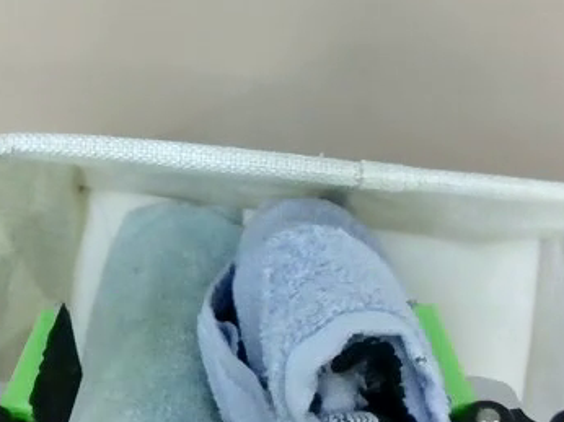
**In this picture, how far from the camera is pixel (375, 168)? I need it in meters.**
0.176 m

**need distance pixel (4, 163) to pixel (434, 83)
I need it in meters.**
0.232 m

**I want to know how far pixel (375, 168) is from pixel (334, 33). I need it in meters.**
0.167 m

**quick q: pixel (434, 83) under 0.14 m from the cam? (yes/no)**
No

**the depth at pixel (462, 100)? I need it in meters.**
0.320 m

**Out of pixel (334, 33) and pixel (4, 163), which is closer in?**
Pixel (4, 163)

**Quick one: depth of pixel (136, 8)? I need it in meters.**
0.316 m

